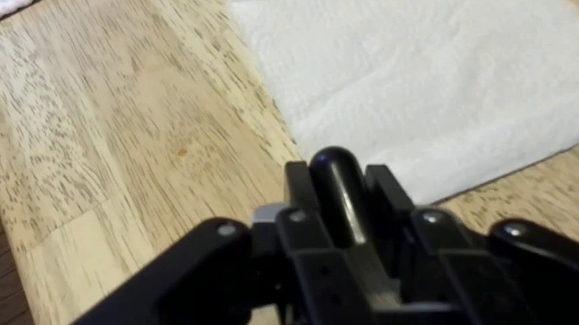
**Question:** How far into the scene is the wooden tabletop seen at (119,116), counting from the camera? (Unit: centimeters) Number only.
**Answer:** 21.4

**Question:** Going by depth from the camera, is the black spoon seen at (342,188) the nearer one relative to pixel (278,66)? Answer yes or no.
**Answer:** Yes.

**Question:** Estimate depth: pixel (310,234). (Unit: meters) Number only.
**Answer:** 0.121

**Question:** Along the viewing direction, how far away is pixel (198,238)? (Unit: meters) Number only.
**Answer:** 0.116

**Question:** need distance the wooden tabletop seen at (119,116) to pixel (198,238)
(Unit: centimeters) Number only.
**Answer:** 11.9

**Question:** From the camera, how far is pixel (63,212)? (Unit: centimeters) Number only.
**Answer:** 19.3

